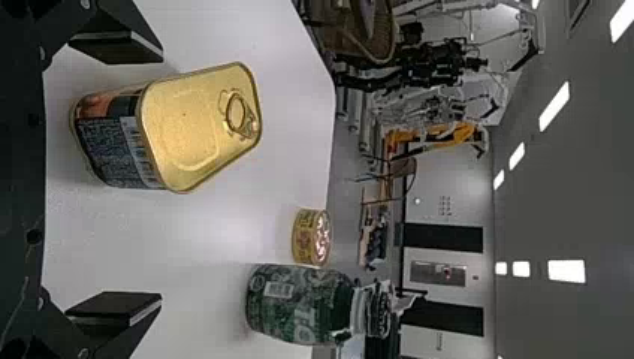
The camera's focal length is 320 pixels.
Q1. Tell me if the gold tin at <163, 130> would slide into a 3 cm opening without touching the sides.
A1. Nope

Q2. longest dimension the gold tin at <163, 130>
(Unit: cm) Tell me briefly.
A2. 10.6 cm.

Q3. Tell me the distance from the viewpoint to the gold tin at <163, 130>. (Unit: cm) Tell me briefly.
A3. 15.1 cm, roughly.

